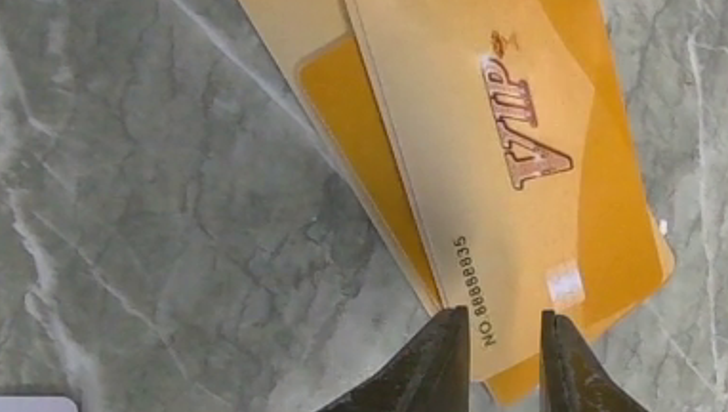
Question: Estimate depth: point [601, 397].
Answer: The depth is 9.6 centimetres.

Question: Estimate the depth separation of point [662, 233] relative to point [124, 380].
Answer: Roughly 3.0 centimetres farther from the camera.

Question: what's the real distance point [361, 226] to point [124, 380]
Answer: Estimated: 5.2 centimetres.

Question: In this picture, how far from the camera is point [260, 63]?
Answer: It's roughly 16.3 centimetres from the lens.

